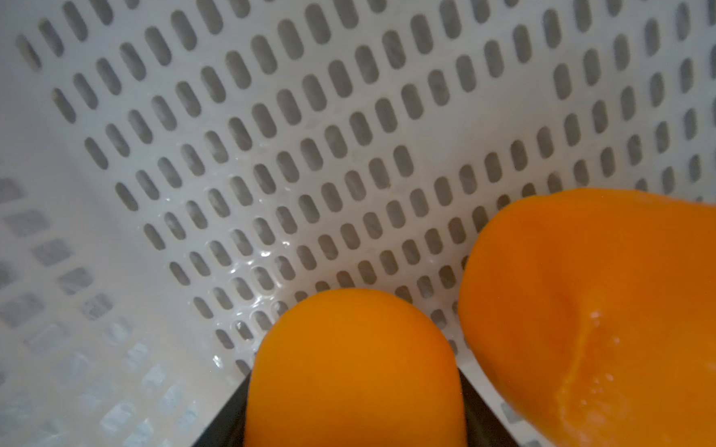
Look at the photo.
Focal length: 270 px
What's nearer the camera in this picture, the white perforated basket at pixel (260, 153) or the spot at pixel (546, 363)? spot at pixel (546, 363)
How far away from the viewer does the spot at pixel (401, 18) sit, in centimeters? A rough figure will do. 8
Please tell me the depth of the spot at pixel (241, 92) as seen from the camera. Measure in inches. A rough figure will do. 3
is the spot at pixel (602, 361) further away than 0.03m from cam yes
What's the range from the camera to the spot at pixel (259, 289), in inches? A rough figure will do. 4
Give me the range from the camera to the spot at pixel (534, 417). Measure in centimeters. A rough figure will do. 7
